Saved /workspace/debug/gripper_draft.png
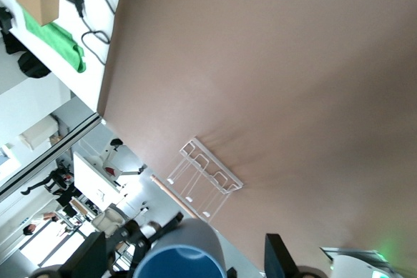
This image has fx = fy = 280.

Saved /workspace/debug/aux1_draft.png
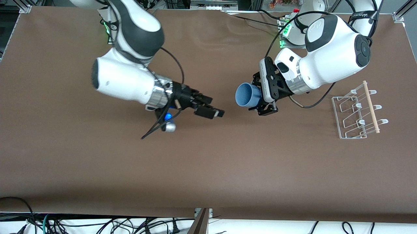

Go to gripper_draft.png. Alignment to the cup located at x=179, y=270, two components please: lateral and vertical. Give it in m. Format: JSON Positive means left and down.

{"left_m": 0.013, "down_m": 0.075}

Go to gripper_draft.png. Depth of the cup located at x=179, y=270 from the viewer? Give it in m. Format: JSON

{"estimate_m": 0.261}

